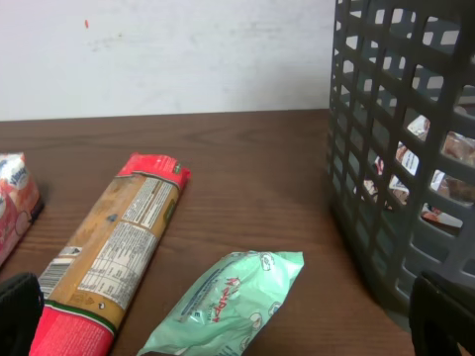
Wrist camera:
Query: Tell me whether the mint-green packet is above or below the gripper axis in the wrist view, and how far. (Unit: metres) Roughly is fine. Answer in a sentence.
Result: The up/down offset of the mint-green packet from the tool axis, in the gripper's own frame, is 0.10m down.
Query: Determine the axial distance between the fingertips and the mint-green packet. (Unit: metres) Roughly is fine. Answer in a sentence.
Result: The approach-axis offset between the TCP and the mint-green packet is 0.09m.
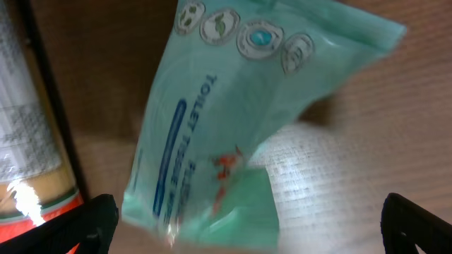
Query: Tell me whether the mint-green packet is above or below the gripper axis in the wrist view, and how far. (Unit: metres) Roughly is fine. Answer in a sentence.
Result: The up/down offset of the mint-green packet from the tool axis, in the gripper's own frame, is 0.06m up.
